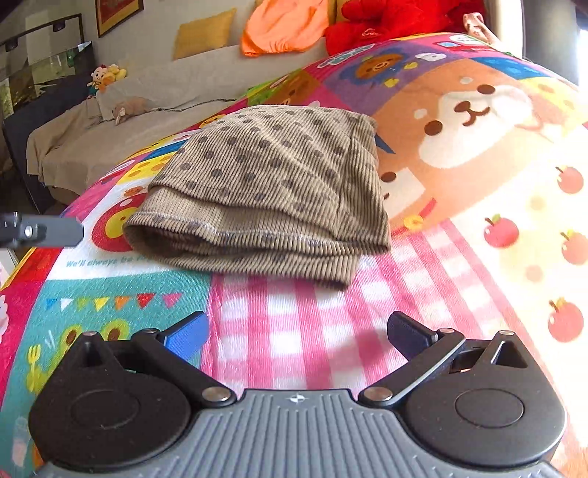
Question: What distance is pixel x=342, y=331 from the camera at (centimetres)?
Answer: Approximately 15.2 cm.

Question: Of pixel x=224, y=370 and pixel x=154, y=168, which has the smaller depth?
Answer: Pixel x=224, y=370.

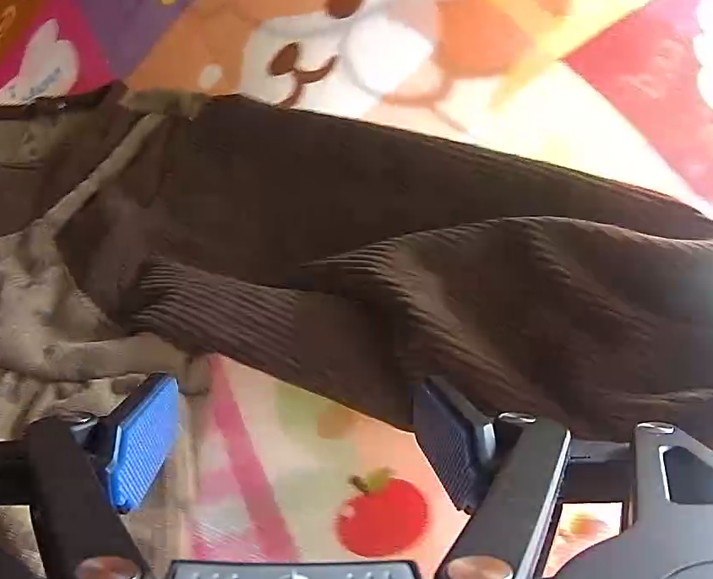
Question: What distance is pixel x=88, y=477 from the camera at (centimetres)?
Answer: Approximately 7.4 cm.

Question: Of pixel x=694, y=105 and pixel x=155, y=44, which has the smaller depth?
Answer: Pixel x=694, y=105.

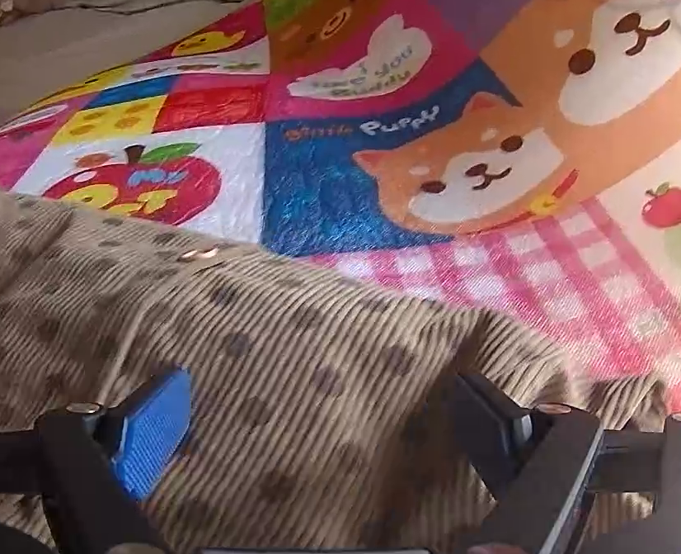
Question: What distance is pixel x=584, y=31 from the camera at (centimetres)?
Answer: Approximately 38.2 cm.

Question: Of pixel x=659, y=150 and pixel x=534, y=176, which has the smaller depth?
Answer: Pixel x=659, y=150.

